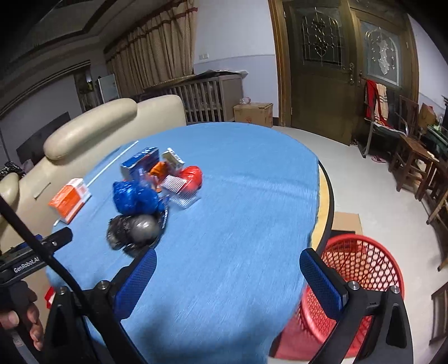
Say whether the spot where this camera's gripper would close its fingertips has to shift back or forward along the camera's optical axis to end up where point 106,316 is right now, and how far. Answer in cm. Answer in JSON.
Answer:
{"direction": "back", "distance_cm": 8.6}

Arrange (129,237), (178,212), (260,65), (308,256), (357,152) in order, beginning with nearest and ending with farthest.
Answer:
(308,256)
(129,237)
(178,212)
(357,152)
(260,65)

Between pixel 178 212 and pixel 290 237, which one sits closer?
pixel 290 237

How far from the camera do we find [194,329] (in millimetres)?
162

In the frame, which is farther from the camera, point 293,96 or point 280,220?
point 293,96

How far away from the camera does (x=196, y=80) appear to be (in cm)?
180.5

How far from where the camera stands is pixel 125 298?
0.200ft

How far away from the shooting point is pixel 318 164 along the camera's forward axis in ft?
1.326

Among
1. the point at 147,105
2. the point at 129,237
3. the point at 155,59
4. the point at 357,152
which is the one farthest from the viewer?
the point at 155,59

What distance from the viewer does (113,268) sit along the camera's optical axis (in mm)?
233

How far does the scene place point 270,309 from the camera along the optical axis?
17.4 centimetres

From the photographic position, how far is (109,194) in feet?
1.350

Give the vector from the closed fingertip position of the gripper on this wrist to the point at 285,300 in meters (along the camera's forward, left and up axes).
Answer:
(0.050, -0.073, -0.093)

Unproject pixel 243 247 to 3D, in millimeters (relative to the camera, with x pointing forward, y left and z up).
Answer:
(251, -26, -75)

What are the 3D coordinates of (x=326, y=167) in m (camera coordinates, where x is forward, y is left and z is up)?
(1.460, -0.975, 0.288)

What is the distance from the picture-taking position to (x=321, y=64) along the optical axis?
143.5 centimetres

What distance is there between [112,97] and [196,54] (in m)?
2.544

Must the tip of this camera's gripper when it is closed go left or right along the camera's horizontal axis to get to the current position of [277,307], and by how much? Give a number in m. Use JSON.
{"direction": "right", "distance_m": 0.062}

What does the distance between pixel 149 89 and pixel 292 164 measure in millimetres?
2670

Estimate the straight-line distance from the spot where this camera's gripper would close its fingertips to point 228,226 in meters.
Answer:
0.157

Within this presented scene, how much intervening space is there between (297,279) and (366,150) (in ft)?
6.931

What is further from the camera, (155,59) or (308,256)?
(155,59)

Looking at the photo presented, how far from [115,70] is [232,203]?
4772 millimetres

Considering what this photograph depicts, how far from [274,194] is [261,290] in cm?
19.0

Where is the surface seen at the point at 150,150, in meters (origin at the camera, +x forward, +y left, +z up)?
(0.342, 0.167, 0.102)

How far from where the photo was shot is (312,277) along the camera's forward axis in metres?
0.085

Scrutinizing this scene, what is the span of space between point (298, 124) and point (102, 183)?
2.564 m
